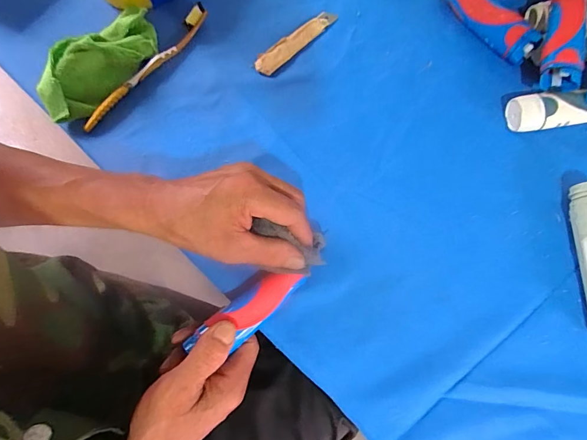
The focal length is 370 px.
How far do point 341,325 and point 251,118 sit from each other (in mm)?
235

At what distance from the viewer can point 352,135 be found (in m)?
0.391

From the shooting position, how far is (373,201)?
37.5 centimetres

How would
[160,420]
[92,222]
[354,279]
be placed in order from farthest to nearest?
[354,279] → [92,222] → [160,420]

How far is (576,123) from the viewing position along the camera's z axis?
14.51 inches

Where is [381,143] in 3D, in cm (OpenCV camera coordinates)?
(9.3, -8.0, 38.9)

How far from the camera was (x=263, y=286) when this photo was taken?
0.326m

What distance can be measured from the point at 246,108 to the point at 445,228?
243 mm

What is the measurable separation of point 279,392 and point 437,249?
202 mm

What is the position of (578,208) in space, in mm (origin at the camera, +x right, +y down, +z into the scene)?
(265, -10, 334)

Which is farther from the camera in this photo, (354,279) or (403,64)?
(403,64)

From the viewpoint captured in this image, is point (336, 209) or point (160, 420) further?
point (336, 209)

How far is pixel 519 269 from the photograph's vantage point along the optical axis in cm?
34.2

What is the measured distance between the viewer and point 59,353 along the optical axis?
30.7 cm

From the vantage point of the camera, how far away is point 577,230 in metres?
0.331

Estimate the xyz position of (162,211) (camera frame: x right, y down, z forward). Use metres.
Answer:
(-0.102, -0.006, 0.297)

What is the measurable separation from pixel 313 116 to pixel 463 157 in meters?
0.162

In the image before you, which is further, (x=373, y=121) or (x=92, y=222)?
(x=373, y=121)

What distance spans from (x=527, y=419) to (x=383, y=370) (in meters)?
0.131

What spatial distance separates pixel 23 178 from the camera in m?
0.291

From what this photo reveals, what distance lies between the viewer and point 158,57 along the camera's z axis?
0.422m

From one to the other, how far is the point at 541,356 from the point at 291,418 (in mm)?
232

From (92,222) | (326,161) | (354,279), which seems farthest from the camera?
(326,161)
